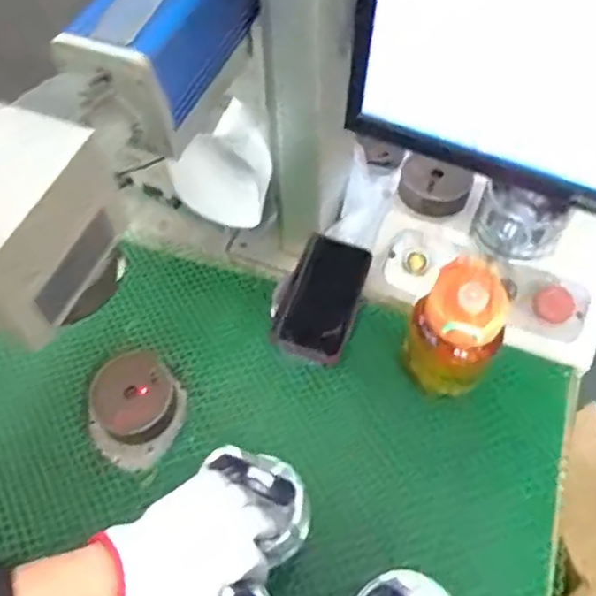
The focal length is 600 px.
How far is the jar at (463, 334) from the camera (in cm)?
61.1
